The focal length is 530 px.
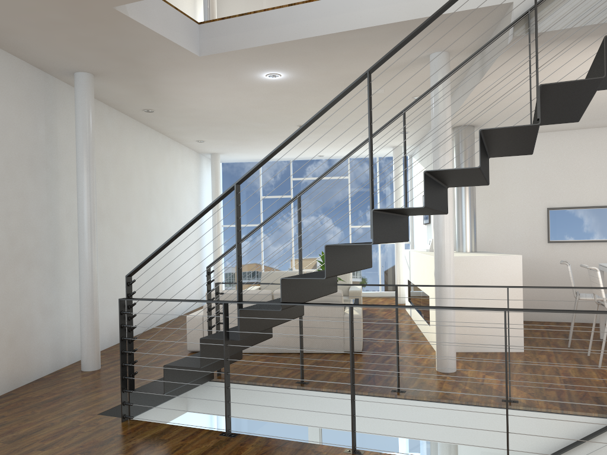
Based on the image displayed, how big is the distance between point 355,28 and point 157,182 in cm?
381

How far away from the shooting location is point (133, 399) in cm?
309

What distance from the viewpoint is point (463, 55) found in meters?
4.02

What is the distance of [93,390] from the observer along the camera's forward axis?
368 centimetres

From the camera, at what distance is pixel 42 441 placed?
9.01ft

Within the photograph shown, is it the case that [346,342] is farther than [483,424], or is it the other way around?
[346,342]

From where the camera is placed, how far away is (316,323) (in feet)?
15.4

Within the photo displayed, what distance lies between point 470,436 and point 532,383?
27.2 inches

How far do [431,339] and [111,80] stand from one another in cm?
367

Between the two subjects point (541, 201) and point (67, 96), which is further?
point (541, 201)

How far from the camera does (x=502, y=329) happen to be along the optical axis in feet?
15.0

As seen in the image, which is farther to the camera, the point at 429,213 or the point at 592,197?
the point at 592,197

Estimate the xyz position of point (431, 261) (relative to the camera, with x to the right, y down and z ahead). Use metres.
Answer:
(1.17, 0.19, 4.79)

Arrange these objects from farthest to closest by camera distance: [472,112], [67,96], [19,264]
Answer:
[472,112], [67,96], [19,264]

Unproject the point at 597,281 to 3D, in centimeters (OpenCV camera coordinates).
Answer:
(227, 31, 407)

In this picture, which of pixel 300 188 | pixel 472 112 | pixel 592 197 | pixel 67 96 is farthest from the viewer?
pixel 300 188

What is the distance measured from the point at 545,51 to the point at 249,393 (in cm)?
306

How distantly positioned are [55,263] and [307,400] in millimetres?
2339

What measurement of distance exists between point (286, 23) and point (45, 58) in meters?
1.82

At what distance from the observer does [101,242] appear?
16.6 feet

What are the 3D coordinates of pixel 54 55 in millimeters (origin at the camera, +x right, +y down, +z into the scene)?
(-1820, -1353, 3837)

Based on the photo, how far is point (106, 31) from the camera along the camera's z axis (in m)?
3.42

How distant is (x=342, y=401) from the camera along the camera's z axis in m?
3.54
